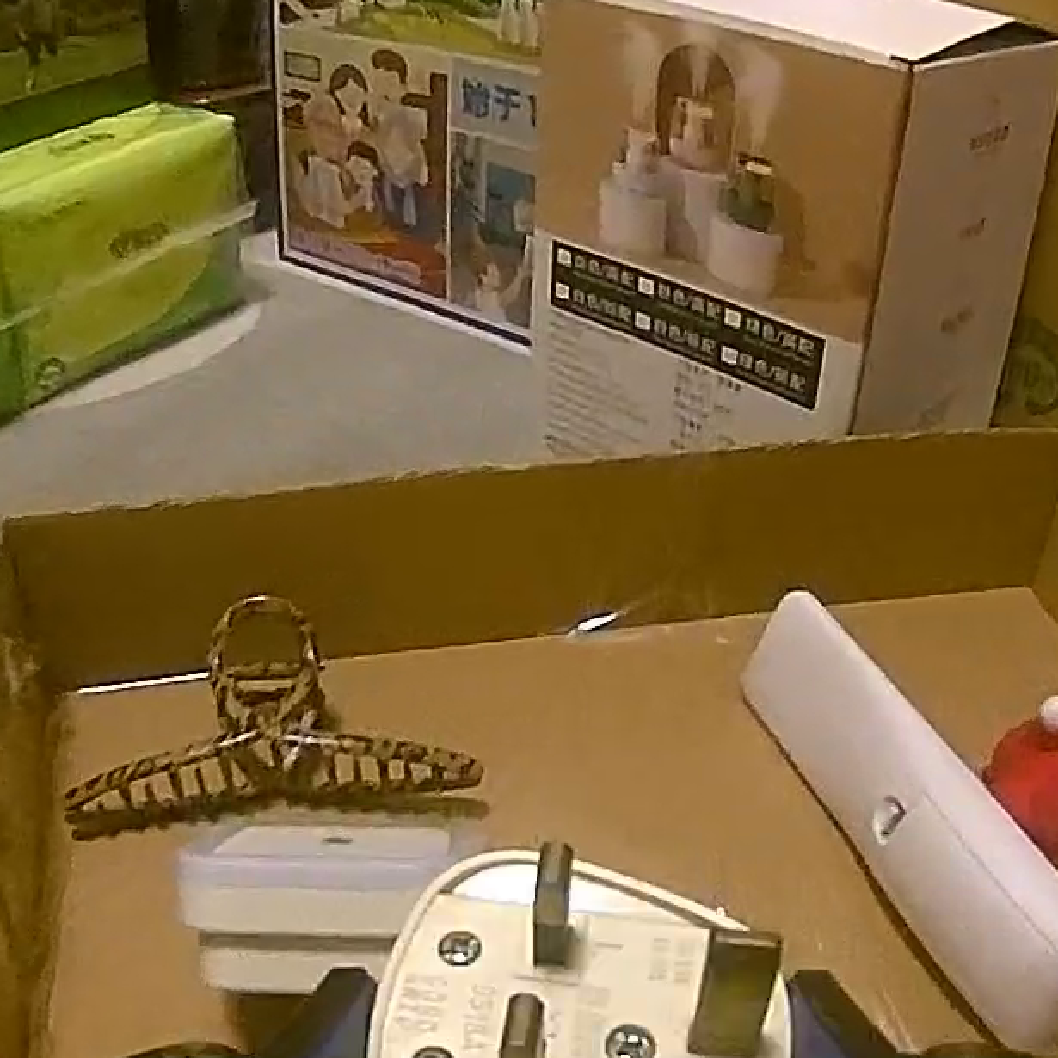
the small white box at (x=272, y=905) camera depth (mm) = 244
